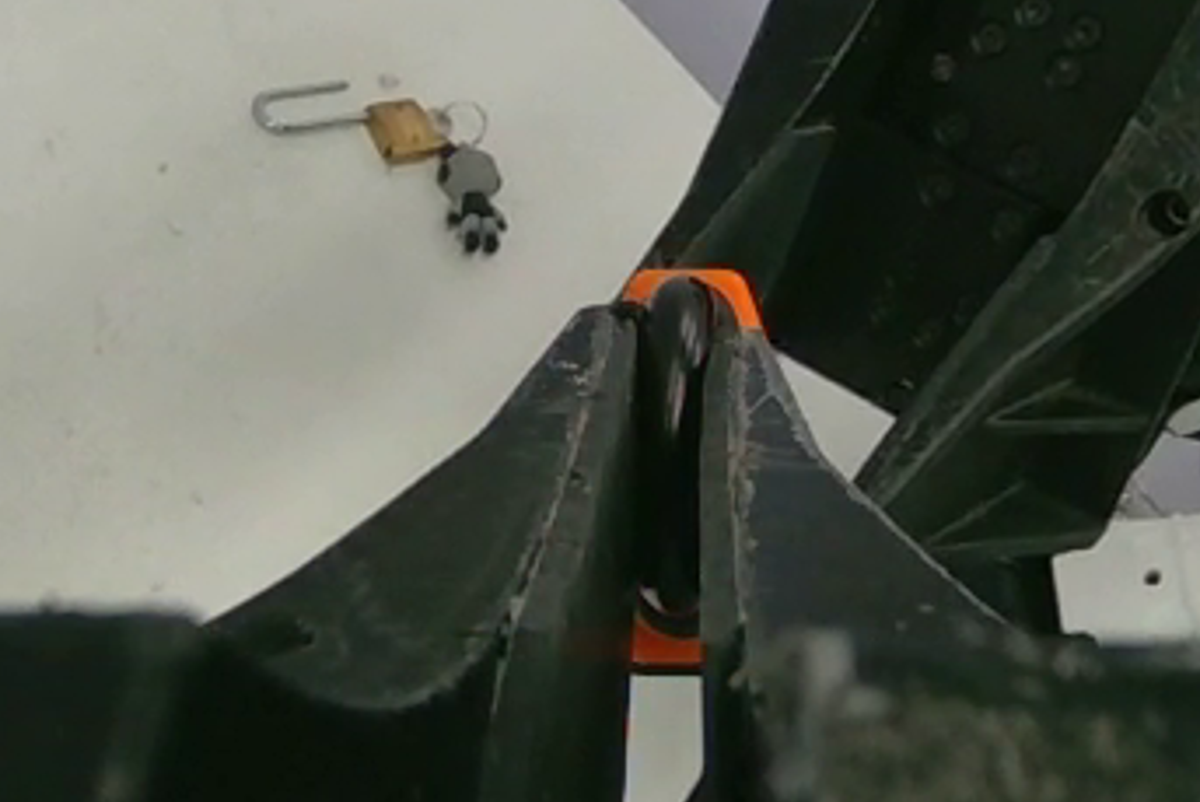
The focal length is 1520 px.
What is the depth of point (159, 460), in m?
0.564
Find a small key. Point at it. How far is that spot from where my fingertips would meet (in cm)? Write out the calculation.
Where the fingertips would meet: at (674, 349), depth ≈ 14.9 cm
Small key: at (460, 173), depth ≈ 71.9 cm
Ahead = object depth - fingertip depth = 71.9 - 14.9 = 57.0 cm
Right of the fingertips ≈ -12.1 cm
Down from the fingertips ≈ -1.8 cm
Total distance = sqrt(ahead^2 + right^2 + down^2) = sqrt(57.0^2 + (-12.1)^2 + (-1.8)^2) = 58.3 cm
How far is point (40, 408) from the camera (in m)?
0.548
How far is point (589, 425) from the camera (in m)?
0.110
